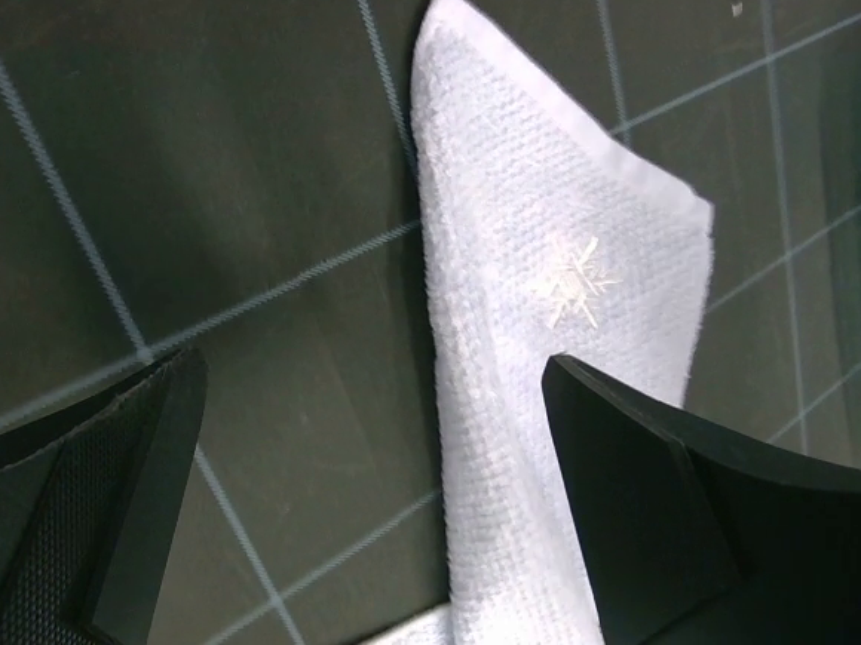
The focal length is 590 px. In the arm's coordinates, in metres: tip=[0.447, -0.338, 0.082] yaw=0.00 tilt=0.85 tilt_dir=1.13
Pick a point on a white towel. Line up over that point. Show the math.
White towel: pixel (569, 245)
Where the gripper would land: (300, 324)
Error right in the image ≈ 0.119 m
Error up in the image ≈ 0.026 m
Image right, in the arm's axes = (cos(yaw), sin(yaw)) = (cos(0.00), sin(0.00)) = (1.000, 0.000)
Image up, in the arm's axes = (-sin(yaw), cos(yaw)) = (0.000, 1.000)
Move = error right × image right + error up × image up = 0.119 × (1.000, 0.000) + 0.026 × (0.000, 1.000) = (0.119, 0.026) m
New position = tip + move = (0.447, -0.338) + (0.119, 0.026) = (0.566, -0.312) m
Distance to move = √(0.119² + 0.026²) = 0.122 m
Lined up to begin with (within 0.02 m)? 0.122 ≥ 0.02, so no
